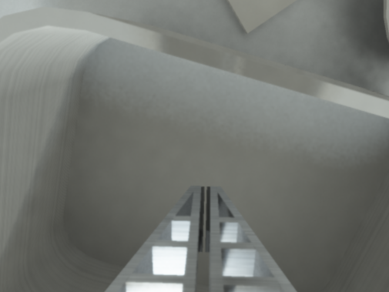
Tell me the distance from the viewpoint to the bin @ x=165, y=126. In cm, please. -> Depth: 17.4 centimeters.
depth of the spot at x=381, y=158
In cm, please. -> Its depth is about 17.4 centimeters.
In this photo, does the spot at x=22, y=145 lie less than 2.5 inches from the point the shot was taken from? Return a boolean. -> false
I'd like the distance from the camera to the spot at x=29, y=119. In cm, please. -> Roughly 12.3 centimeters.
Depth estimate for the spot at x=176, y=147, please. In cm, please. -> 17.8 centimeters, roughly.
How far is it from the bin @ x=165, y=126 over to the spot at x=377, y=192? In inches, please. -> roughly 5.3 inches
